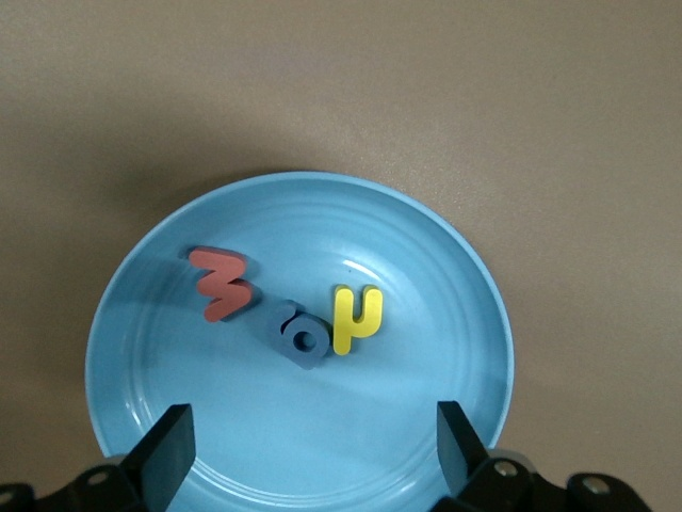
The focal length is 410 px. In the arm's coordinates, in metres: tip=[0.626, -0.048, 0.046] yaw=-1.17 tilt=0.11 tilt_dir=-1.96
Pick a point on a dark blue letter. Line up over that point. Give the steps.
Dark blue letter: pixel (298, 337)
Spot straight below the gripper: (314, 364)
Error right in the picture ≈ -0.007 m
Error up in the picture ≈ 0.013 m
Picture right, in the arm's axes = (cos(yaw), sin(yaw)) = (cos(-1.17), sin(-1.17)) = (0.390, -0.921)
Picture up, in the arm's axes = (-sin(yaw), cos(yaw)) = (0.921, 0.390)
Move = error right × picture right + error up × picture up = -0.007 × (0.390, -0.921) + 0.013 × (0.921, 0.390) = (0.009, 0.012) m
Goal = tip + move = (0.626, -0.048) + (0.009, 0.012) = (0.635, -0.036) m
Length of the move = √(0.009² + 0.012²) = 0.015 m
Lined up to begin with (within 0.02 m)? 0.015 < 0.02, so yes
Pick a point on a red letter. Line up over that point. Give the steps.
Red letter: pixel (220, 284)
Spot straight below the gripper: (314, 364)
Error right in the picture ≈ -0.042 m
Error up in the picture ≈ 0.042 m
Picture right, in the arm's axes = (cos(yaw), sin(yaw)) = (cos(-1.17), sin(-1.17)) = (0.390, -0.921)
Picture up, in the arm's axes = (-sin(yaw), cos(yaw)) = (0.921, 0.390)
Move = error right × picture right + error up × picture up = -0.042 × (0.390, -0.921) + 0.042 × (0.921, 0.390) = (0.022, 0.055) m
Goal = tip + move = (0.626, -0.048) + (0.022, 0.055) = (0.648, 0.007) m
Length of the move = √(0.022² + 0.055²) = 0.059 m
Lined up to begin with (within 0.02 m)? 0.059 ≥ 0.02, so no
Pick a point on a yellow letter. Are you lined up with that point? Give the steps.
Yellow letter: pixel (343, 326)
Spot straight below the gripper: (314, 364)
Error right in the picture ≈ 0.014 m
Error up in the picture ≈ 0.019 m
Picture right, in the arm's axes = (cos(yaw), sin(yaw)) = (cos(-1.17), sin(-1.17)) = (0.390, -0.921)
Picture up, in the arm's axes = (-sin(yaw), cos(yaw)) = (0.921, 0.390)
Move = error right × picture right + error up × picture up = 0.014 × (0.390, -0.921) + 0.019 × (0.921, 0.390) = (0.023, -0.005) m
Goal = tip + move = (0.626, -0.048) + (0.023, -0.005) = (0.649, -0.053) m
Length of the move = √(0.023² + (-0.005)²) = 0.024 m
Lined up (within 0.02 m)? 0.024 ≥ 0.02, so no
